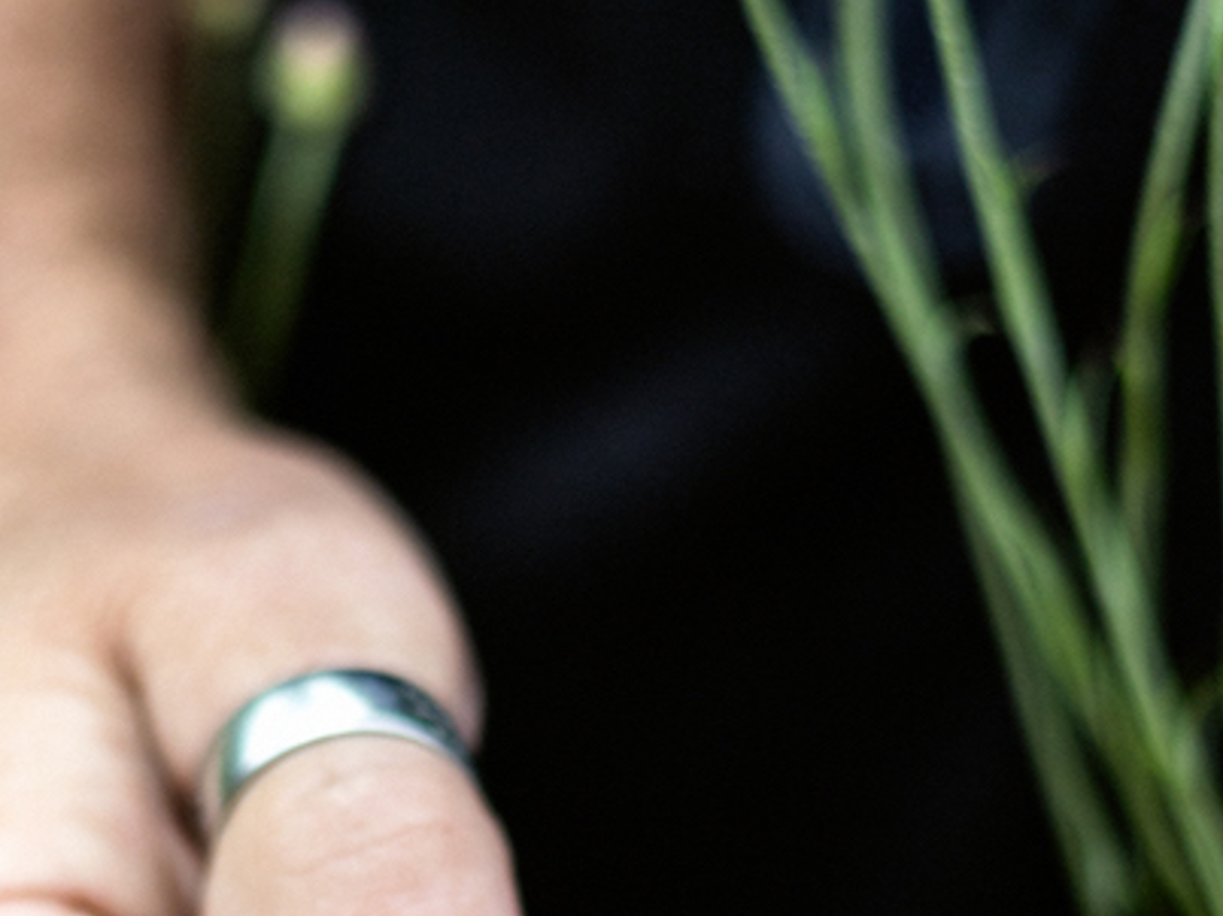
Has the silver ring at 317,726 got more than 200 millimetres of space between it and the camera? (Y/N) Y.
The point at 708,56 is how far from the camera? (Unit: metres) 0.447 metres.
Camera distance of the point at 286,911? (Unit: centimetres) 33.1 centimetres.
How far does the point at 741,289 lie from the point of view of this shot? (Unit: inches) 18.5 inches.
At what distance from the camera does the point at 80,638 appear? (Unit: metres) 0.375 metres.
